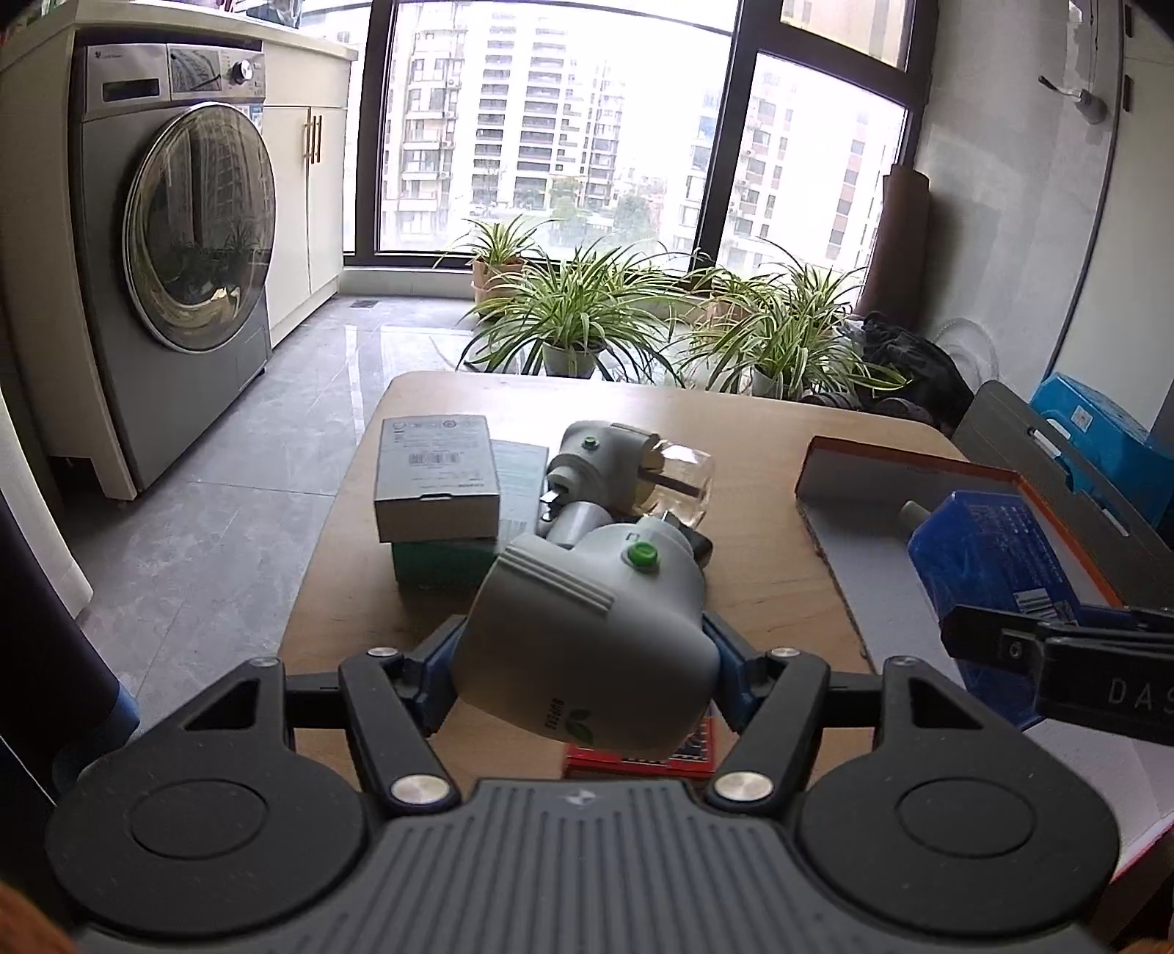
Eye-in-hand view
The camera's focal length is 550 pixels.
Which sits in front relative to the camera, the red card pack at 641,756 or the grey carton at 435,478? the red card pack
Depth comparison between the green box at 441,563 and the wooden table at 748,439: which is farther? the wooden table
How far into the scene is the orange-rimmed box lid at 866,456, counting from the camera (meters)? approx. 0.354 meters
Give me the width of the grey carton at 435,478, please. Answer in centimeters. approx. 5.7 centimeters
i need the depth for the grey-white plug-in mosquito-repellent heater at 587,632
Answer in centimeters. approx. 10.9 centimeters
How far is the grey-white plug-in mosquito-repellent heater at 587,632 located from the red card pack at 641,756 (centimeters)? approx. 3.5 centimeters
